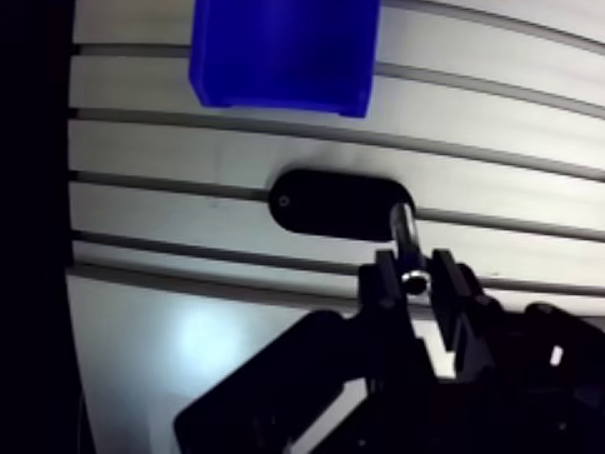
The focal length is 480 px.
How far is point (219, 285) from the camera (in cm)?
36.6
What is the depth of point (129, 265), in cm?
36.4
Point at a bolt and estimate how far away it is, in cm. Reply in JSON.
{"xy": [406, 234], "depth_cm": 19.0}
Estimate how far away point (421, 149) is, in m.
0.341
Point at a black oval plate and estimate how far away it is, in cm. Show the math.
Pixel: (326, 203)
Edge pixels: (337, 236), (344, 173)
Size in pixels = √((344 − 337)² + (236 − 173)²) = 63 px
Real size ≈ 4.4 cm
Distance from the camera = focal length × real size / size in pixels = 480 × 4.4 / 63 = 33.5 cm
